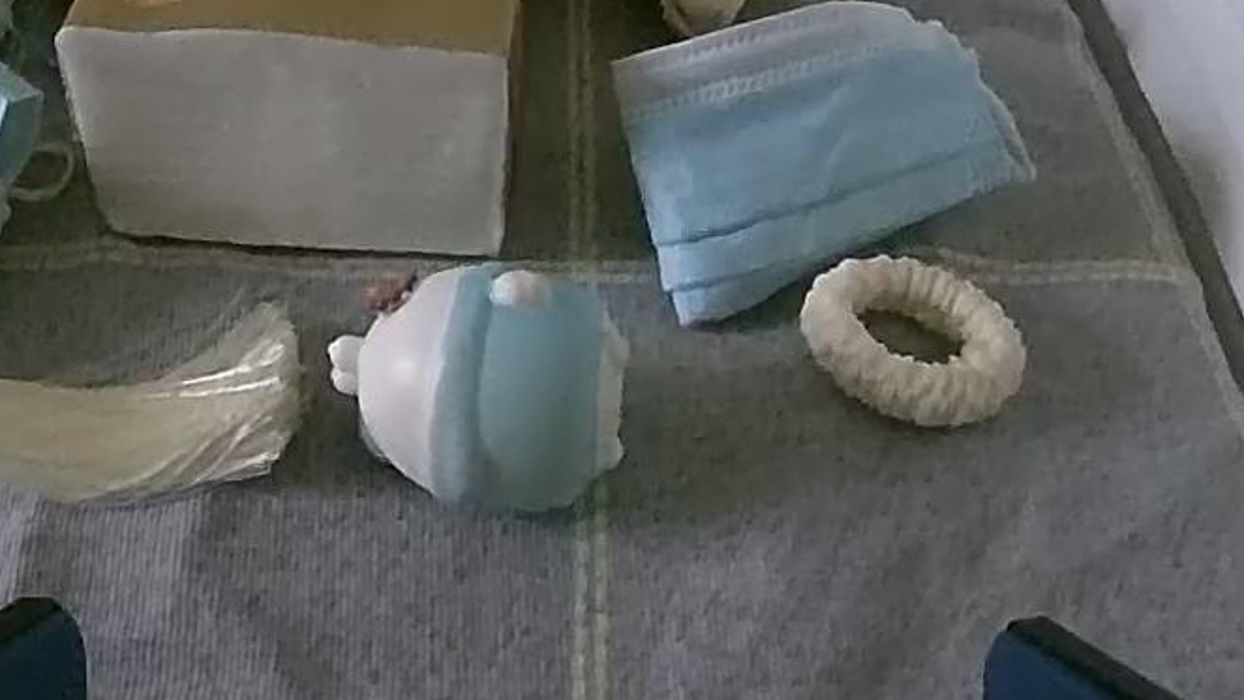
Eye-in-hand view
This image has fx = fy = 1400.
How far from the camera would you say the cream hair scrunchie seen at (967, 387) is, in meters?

That's 0.277 meters.

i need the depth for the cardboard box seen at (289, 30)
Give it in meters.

It's 0.271 meters away.

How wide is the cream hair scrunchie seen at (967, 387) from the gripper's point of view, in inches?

My estimate is 1.9 inches.

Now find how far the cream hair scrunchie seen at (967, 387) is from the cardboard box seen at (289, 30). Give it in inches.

It comes to 6.1 inches.

